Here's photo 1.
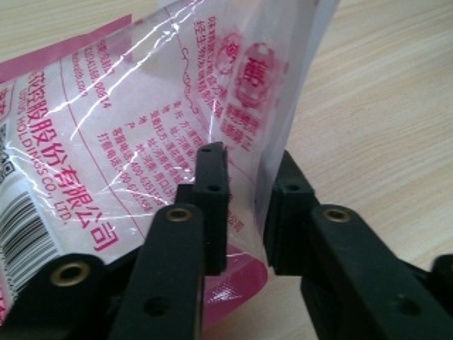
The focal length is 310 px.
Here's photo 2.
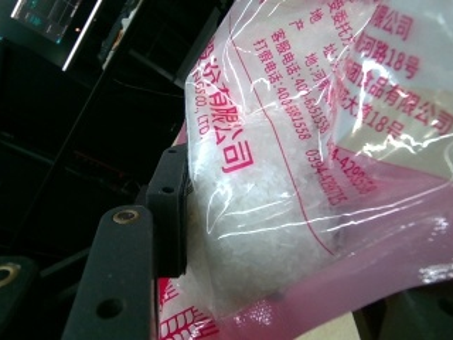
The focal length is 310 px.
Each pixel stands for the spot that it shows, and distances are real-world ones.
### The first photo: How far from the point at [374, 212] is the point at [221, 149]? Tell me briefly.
The distance is about 8.0cm.

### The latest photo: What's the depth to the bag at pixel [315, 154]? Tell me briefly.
It's roughly 7.8cm from the lens.

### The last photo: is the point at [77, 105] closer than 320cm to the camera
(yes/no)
yes

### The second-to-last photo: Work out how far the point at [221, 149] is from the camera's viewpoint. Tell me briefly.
Somewhere near 10.2cm.

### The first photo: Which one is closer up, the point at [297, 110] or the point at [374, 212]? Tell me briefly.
Going with the point at [374, 212].

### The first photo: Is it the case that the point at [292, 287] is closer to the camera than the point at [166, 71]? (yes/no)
yes

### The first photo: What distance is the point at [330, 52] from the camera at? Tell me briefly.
That's 18.9cm.

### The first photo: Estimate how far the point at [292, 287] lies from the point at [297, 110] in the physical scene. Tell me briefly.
Roughly 9.0cm in a straight line.

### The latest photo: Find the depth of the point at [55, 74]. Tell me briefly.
Roughly 164.1cm.

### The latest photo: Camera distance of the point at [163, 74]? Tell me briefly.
Approximately 160.1cm.

